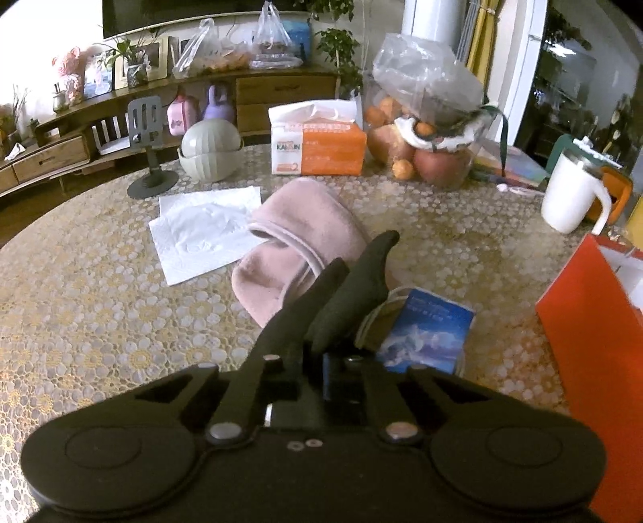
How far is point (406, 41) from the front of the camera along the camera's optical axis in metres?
0.266

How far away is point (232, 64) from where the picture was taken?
1188mm

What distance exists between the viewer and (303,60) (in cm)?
135.2

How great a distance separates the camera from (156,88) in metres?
1.087

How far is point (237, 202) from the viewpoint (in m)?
0.325

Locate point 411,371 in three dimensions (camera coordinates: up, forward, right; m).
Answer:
(-0.031, 0.088, 0.030)

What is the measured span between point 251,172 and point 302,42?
1455 mm

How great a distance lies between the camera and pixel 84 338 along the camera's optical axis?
0.667ft

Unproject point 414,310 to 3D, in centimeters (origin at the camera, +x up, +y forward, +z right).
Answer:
(-2.5, 19.7, 6.8)

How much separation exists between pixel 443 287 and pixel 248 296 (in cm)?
18.4

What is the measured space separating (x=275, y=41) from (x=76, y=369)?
1.585 metres

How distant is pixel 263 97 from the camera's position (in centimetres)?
126.2

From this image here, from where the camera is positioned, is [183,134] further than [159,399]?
Yes

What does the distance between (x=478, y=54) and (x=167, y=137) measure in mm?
1685

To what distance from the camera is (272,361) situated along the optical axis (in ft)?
0.310

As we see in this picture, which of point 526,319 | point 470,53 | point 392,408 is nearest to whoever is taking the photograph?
point 392,408

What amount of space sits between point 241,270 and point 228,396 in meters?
0.185

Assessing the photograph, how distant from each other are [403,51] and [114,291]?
1.364 feet

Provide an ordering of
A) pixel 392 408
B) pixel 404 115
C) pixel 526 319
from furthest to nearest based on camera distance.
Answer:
1. pixel 404 115
2. pixel 526 319
3. pixel 392 408

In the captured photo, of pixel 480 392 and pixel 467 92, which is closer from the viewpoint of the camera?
pixel 480 392

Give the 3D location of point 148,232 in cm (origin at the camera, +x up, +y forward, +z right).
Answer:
(4.8, 30.6, -19.4)

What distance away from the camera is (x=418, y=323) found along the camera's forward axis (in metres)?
0.190

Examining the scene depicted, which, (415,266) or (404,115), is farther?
(404,115)
